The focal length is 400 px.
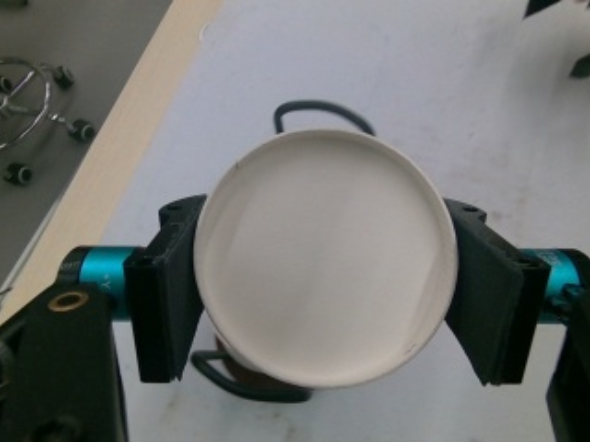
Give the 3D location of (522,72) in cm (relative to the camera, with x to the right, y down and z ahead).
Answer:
(23.0, -15.0, 40.9)

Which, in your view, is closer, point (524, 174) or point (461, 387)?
point (461, 387)

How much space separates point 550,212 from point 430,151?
11.6 centimetres

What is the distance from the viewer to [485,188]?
1.208 feet

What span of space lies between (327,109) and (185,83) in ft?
0.514

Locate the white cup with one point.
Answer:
(325, 256)

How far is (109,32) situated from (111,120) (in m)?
1.083

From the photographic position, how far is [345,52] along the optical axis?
1.411ft

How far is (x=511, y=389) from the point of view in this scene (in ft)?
1.022

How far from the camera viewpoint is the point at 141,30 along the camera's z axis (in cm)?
129.7

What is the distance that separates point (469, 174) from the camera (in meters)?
0.374

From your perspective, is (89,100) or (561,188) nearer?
(561,188)

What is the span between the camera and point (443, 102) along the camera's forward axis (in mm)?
402

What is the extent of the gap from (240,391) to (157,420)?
7.1 centimetres

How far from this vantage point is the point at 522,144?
1.251 feet

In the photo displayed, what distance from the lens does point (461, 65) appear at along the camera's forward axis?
16.38 inches

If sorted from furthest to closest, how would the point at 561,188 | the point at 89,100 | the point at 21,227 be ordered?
the point at 89,100
the point at 21,227
the point at 561,188

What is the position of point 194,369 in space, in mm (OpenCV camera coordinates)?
(-84, 123, 328)
